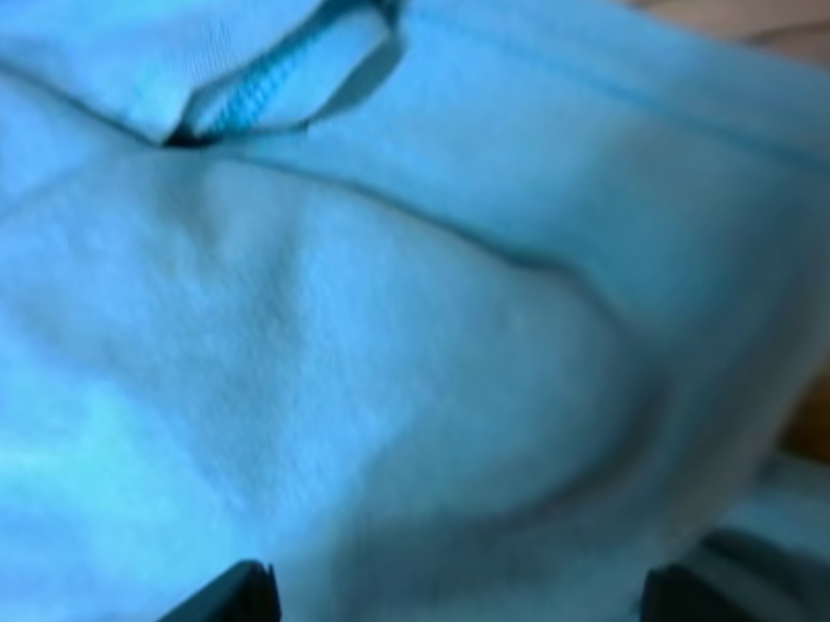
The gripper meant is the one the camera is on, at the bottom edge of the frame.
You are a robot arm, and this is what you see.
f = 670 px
Operator check: the light blue garment at (x=396, y=347) left or right of TCP?
Left.
What distance separates the light blue garment at (x=396, y=347) from the camera? Roughly is fine.
124 mm.
In the camera on the hand, the light blue garment at (x=396, y=347) is how much up or down from the gripper center line? Roughly is fine.
21 mm up.
